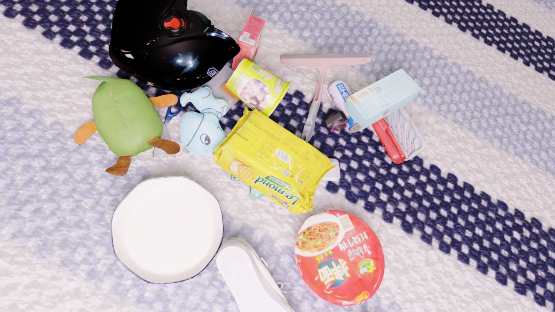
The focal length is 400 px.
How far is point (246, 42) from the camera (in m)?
0.97
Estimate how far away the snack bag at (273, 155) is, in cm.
85.8
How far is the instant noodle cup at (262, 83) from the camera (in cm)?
92.6
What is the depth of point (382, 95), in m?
0.94
